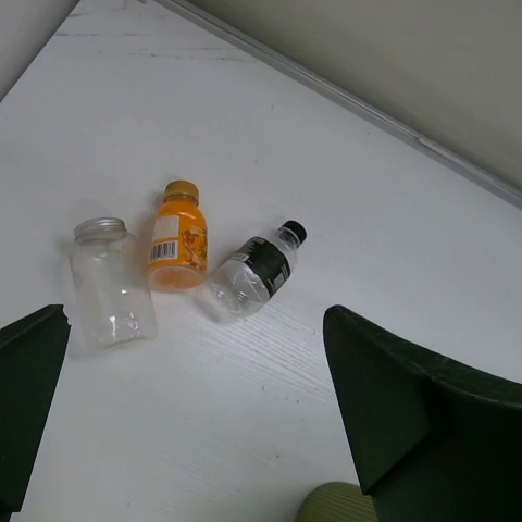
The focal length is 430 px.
Prompt: Does a leftward nudge carry the bottle @ (177, 266) away from the centre or toward the centre of the image?
A: toward the centre B: away from the centre
Response: B

Prompt: Suppose two copies of the bottle @ (177, 266) slid sideways at the same speed in opposite directions. Which way, left or right, is the one that exits the photo first going?
A: left B: right
Response: A

